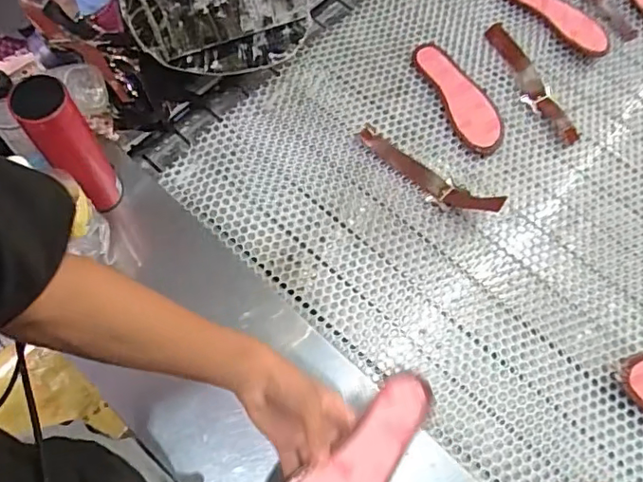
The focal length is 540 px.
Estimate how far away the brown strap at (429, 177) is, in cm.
82.2
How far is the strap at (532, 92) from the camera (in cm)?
91.0
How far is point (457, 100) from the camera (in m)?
0.887
